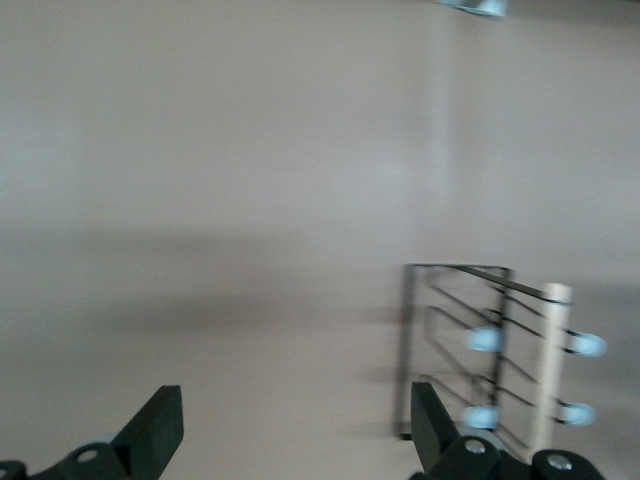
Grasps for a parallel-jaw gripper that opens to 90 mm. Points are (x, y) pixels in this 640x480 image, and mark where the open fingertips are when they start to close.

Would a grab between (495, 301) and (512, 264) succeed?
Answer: Yes

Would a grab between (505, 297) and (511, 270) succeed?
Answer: Yes

